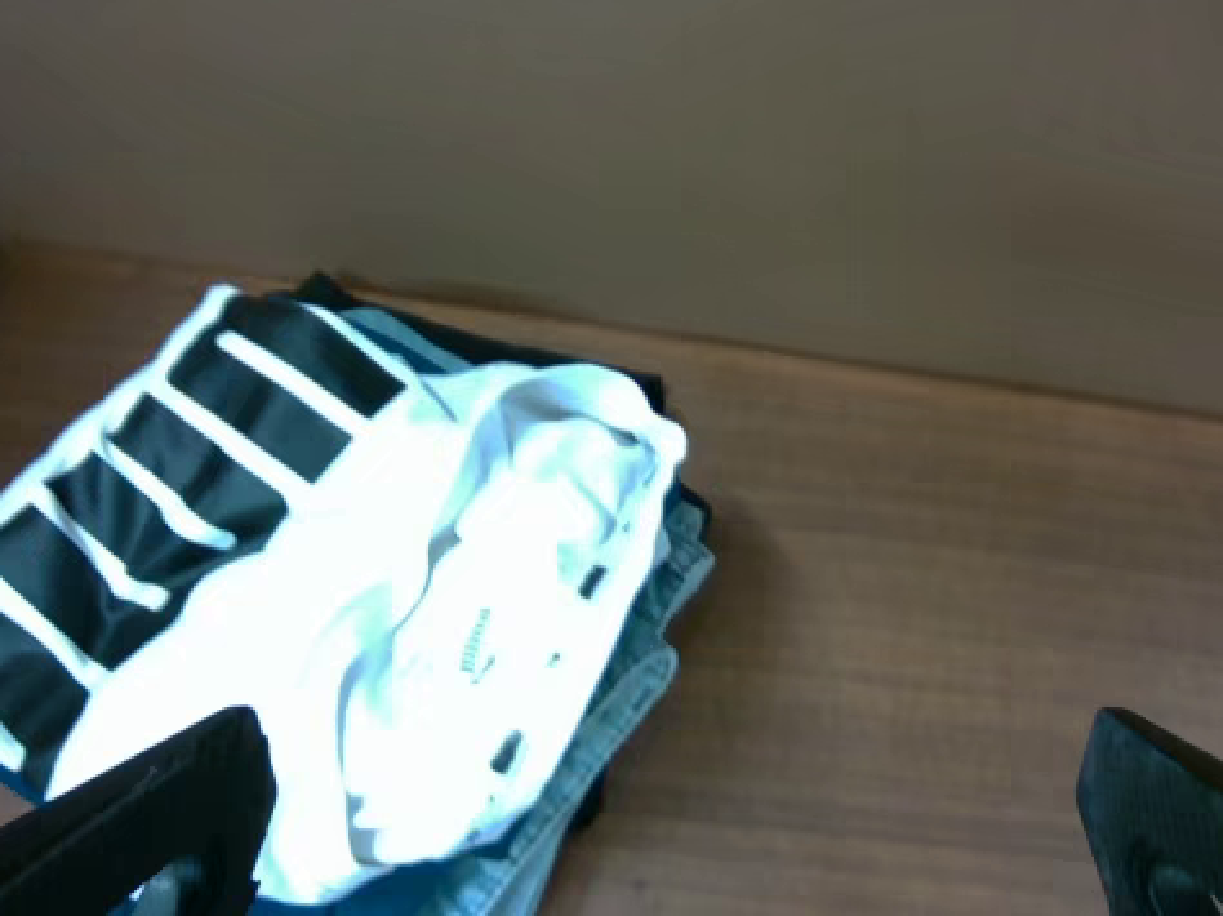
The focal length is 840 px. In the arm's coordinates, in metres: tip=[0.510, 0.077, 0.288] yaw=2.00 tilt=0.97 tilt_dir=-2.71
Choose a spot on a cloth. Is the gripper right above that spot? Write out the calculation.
Cloth: pixel (220, 460)
Spot straight below the gripper: (685, 874)
Gap right in the image ≈ -0.164 m
Gap up in the image ≈ 0.123 m
Image right, in the arm's axes = (cos(yaw), sin(yaw)) = (cos(2.00), sin(2.00)) = (-0.416, 0.909)
Image up, in the arm's axes = (-sin(yaw), cos(yaw)) = (-0.909, -0.416)
Move = gap right × image right + gap up × image up = -0.164 × (-0.416, 0.909) + 0.123 × (-0.909, -0.416) = (-0.044, -0.200) m
Target = tip + move = (0.510, 0.077) + (-0.044, -0.200) = (0.466, -0.123) m
Distance to move = √((-0.044)² + (-0.200)²) = 0.205 m
Lined up (within 0.02 m)? 0.205 ≥ 0.02, so no
